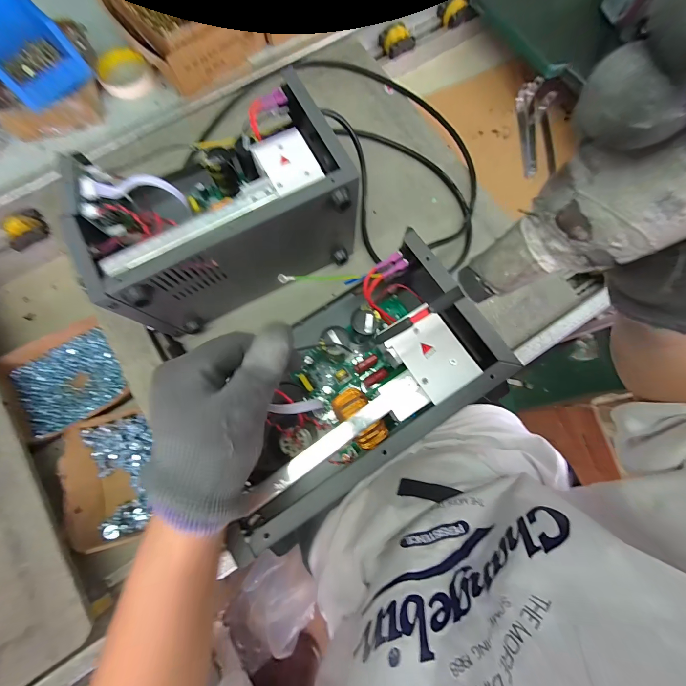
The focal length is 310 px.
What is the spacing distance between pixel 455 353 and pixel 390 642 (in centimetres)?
22.6

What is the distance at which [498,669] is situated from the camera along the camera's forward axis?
0.19 m

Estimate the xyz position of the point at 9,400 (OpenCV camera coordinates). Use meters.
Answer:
(-0.469, 0.081, 0.435)

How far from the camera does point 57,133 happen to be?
0.51 m

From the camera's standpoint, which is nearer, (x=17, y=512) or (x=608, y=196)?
(x=608, y=196)

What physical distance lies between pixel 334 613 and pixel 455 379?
0.34 meters

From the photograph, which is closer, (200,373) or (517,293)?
(200,373)

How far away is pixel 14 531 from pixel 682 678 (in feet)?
2.03

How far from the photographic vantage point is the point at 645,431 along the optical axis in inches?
9.75

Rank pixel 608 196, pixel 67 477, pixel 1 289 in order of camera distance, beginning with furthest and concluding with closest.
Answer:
pixel 1 289 → pixel 67 477 → pixel 608 196

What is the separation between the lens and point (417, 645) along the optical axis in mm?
224

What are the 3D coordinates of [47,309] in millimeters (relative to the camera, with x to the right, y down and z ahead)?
(-508, -58, 531)

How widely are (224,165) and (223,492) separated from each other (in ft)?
1.10

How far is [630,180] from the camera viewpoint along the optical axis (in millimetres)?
88

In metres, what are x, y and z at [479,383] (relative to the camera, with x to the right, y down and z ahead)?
(0.116, 0.034, 0.263)

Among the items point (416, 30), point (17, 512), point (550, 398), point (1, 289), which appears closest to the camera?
point (17, 512)

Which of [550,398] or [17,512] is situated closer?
[17,512]

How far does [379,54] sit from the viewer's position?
59.4 centimetres

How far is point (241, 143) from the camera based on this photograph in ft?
1.14

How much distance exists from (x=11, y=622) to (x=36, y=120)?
27.22 inches

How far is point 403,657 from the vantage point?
0.719ft

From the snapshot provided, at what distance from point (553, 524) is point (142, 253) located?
0.43 metres

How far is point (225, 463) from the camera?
6.70 inches
